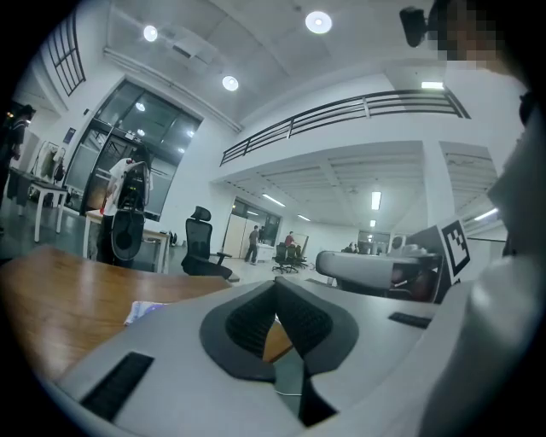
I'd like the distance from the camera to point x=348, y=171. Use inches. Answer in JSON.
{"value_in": 85.2}
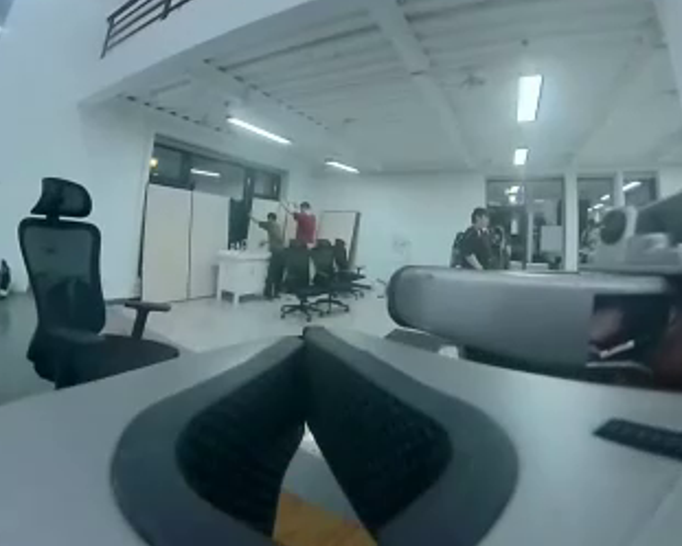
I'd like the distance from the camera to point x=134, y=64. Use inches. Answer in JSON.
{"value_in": 85.9}
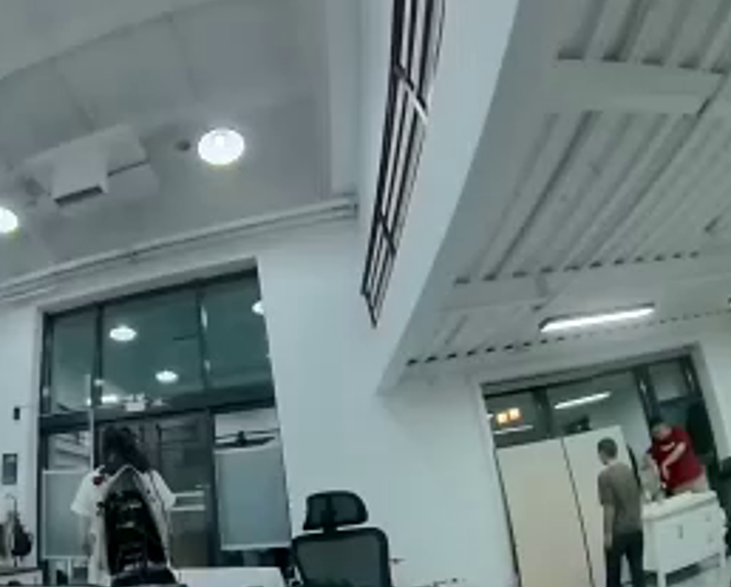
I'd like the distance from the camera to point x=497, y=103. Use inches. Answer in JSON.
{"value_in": 63.1}
